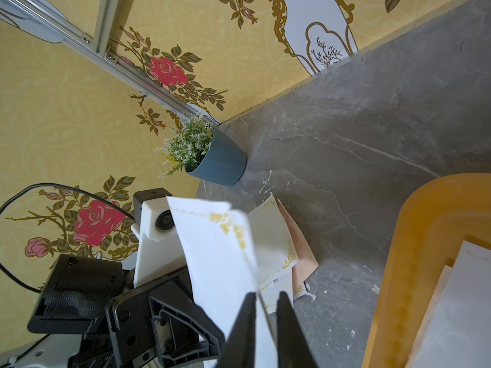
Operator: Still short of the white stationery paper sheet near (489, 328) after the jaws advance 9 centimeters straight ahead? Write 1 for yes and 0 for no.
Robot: 0
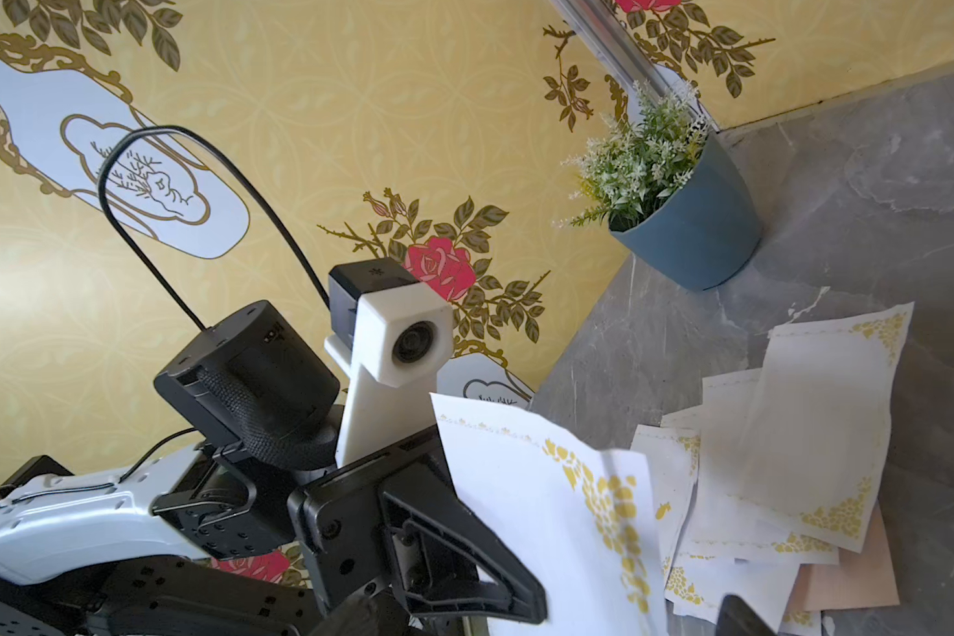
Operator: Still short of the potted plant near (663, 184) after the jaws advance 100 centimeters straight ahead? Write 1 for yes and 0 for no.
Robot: 0
